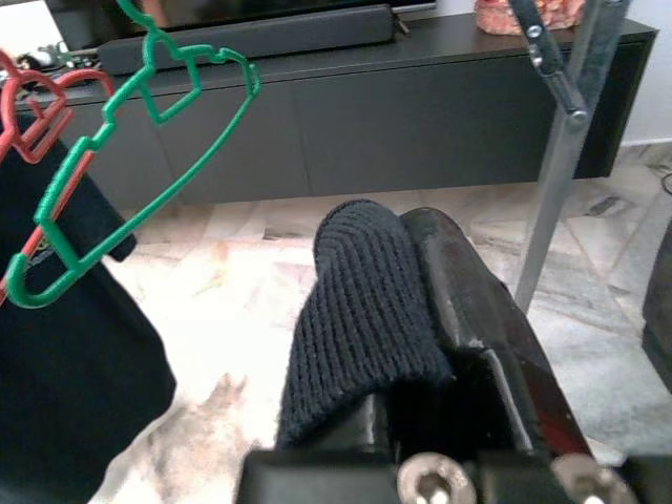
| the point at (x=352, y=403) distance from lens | 6.7cm |
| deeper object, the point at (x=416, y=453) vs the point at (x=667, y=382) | The point at (x=667, y=382) |
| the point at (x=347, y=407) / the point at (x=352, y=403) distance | 0.1cm |
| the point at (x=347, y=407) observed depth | 6.7cm |
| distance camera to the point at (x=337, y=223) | 7.6cm |
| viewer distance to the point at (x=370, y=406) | 6.7cm |
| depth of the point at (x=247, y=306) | 122.5cm |
